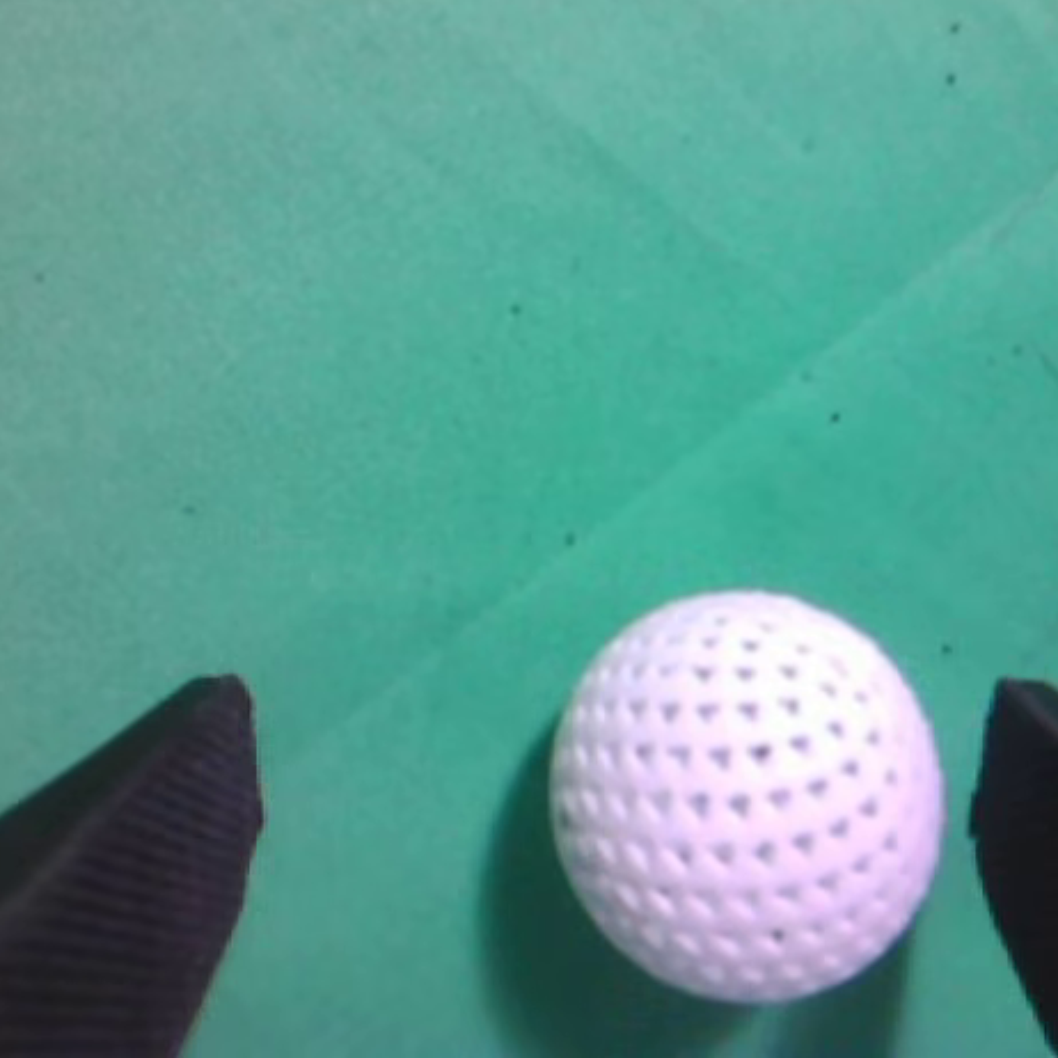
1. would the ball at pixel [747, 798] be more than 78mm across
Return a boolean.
False
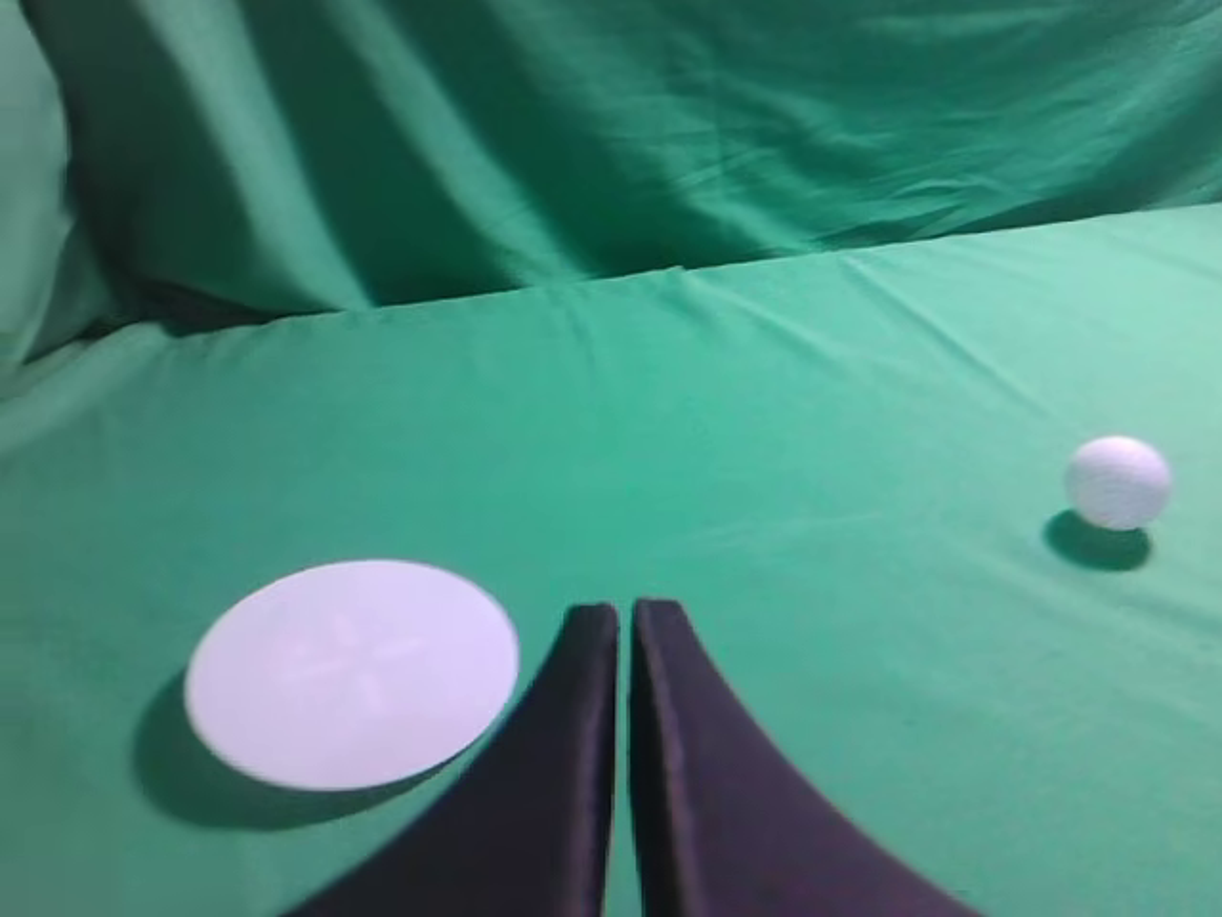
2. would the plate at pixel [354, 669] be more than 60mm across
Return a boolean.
True
